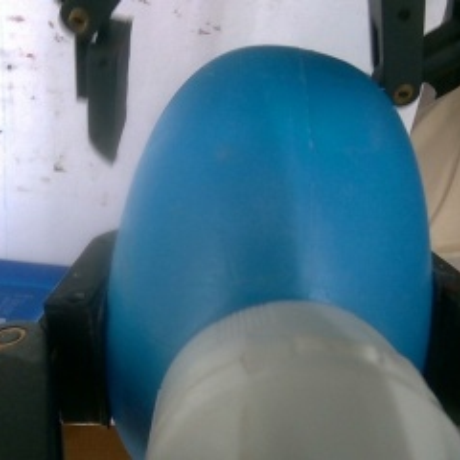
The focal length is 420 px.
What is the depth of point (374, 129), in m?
0.081
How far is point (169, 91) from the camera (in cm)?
29.8
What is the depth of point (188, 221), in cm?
7.4
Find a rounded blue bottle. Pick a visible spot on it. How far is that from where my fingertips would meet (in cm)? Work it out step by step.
Where the fingertips would meet: at (244, 258), depth ≈ 11.4 cm
Rounded blue bottle: at (275, 213), depth ≈ 7.2 cm
Ahead = object depth - fingertip depth = 7.2 - 11.4 = -4.2 cm
Right of the fingertips ≈ 0.2 cm
Down from the fingertips ≈ -1.0 cm
Total distance = √(ahead² + right² + down²) = √((-4.2)² + 0.2² + (-1.0)²) = 4.3 cm
